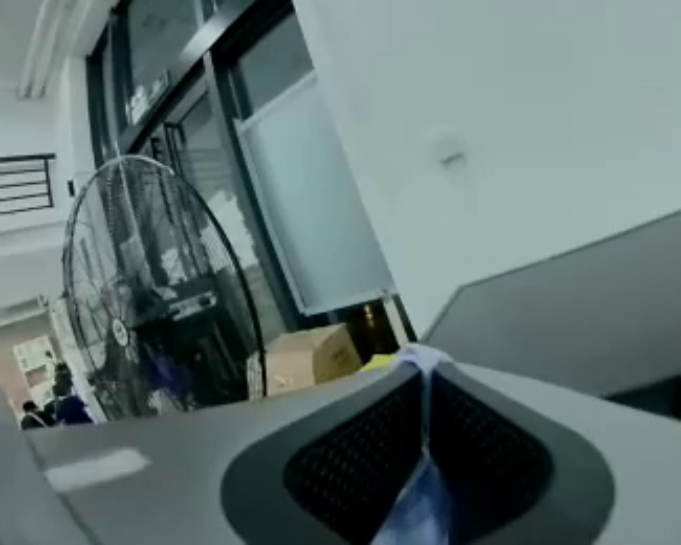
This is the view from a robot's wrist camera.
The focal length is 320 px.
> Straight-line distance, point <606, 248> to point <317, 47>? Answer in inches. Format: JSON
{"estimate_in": 47.7}
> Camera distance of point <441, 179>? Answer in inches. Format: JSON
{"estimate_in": 38.6}
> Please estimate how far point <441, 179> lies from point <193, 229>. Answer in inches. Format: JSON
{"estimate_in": 80.1}
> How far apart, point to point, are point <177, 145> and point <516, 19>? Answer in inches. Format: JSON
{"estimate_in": 99.6}
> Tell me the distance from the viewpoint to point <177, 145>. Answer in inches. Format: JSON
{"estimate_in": 94.0}
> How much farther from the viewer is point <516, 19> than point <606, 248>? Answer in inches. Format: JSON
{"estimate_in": 6.8}
